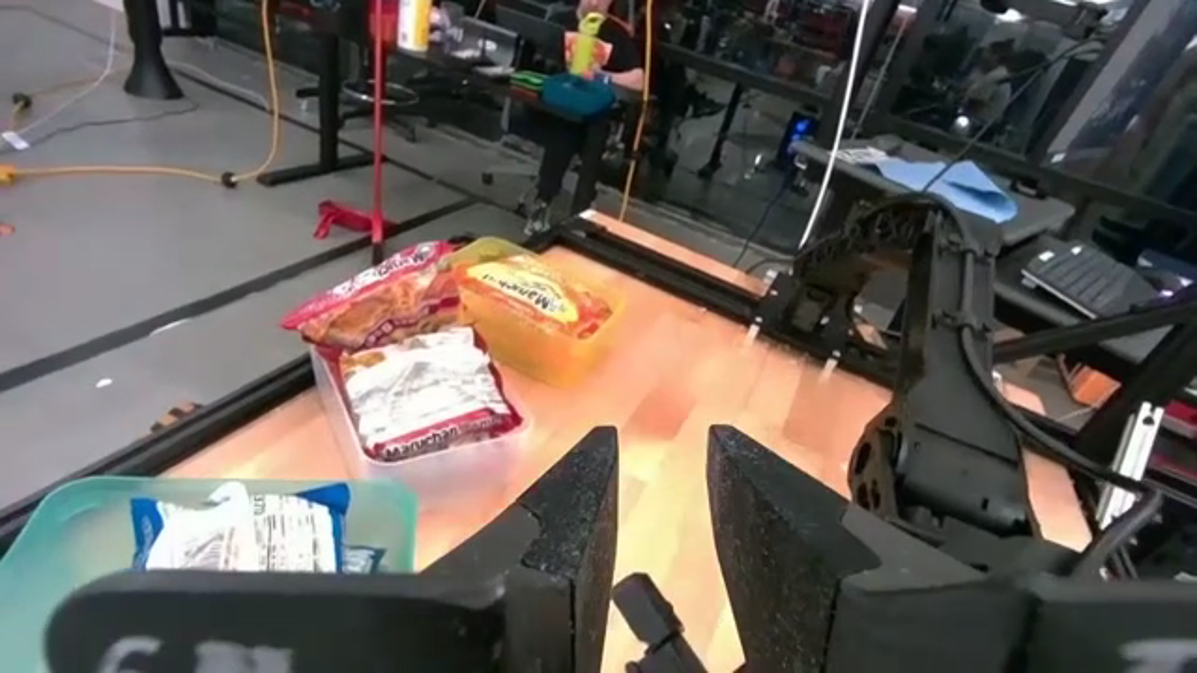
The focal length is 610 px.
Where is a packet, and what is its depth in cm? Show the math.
Pixel: (397, 301)
Edge pixels: (296, 330), (450, 279)
Apparent span = √((450 − 296)² + (330 − 279)²) = 162 px
Actual span ≈ 11.6 cm
Distance = focal length × actual span ÷ apparent span = 610 × 11.6 ÷ 162 = 43.7 cm
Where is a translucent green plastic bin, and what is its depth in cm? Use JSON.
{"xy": [72, 548], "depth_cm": 32.9}
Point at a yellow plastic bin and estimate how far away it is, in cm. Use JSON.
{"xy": [554, 356], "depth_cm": 58.3}
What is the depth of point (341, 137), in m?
3.179
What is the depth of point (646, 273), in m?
0.852
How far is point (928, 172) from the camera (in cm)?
124.5
